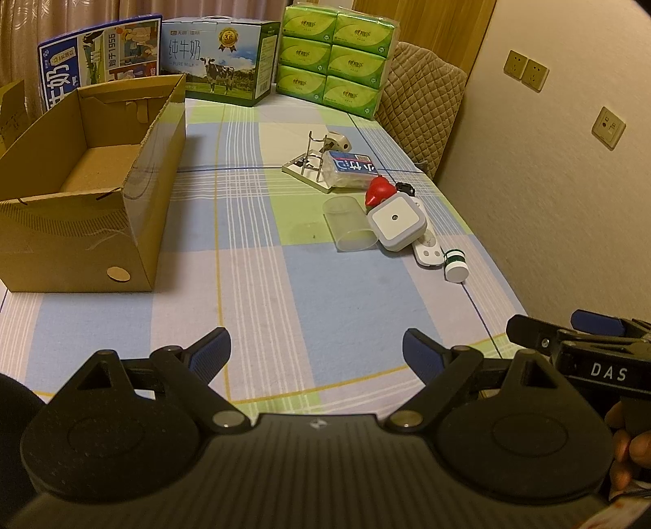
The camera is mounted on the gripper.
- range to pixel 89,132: 40.1 cm
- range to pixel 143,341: 24.1 cm
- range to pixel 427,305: 33.2 cm
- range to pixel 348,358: 27.3 cm
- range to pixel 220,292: 29.6 cm
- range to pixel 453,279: 36.1 cm
